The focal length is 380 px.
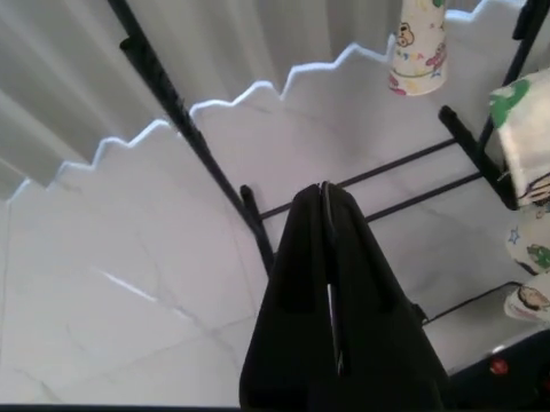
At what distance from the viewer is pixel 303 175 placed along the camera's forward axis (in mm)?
1259

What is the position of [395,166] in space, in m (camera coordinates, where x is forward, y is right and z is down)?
(1.197, 0.396, -0.128)

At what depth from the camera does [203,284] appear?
1.158 m

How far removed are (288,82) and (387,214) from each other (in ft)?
2.233

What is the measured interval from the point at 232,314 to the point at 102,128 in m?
0.875

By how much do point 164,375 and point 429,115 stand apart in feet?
3.891

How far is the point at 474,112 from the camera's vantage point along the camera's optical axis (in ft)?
4.018

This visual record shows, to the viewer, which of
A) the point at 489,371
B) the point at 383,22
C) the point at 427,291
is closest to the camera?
the point at 489,371

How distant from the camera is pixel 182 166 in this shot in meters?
1.384

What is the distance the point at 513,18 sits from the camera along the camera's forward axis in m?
1.349

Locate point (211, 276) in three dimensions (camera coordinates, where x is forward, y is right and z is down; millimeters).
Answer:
(1164, -195, 221)

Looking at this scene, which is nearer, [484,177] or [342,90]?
[484,177]

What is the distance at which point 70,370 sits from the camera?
1.118 m

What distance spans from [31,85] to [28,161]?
0.335 m

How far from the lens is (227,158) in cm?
136.4

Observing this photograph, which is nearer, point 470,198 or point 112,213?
point 470,198

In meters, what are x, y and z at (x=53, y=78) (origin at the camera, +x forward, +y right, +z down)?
(1.185, -0.695, -0.402)

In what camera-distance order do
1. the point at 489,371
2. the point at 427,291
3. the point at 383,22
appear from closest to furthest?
the point at 489,371
the point at 427,291
the point at 383,22

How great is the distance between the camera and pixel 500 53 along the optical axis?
130.7 centimetres

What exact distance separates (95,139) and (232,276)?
31.07 inches

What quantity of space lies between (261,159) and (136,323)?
67.1 centimetres

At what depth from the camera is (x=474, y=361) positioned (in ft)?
2.268

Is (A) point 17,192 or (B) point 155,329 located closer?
(B) point 155,329
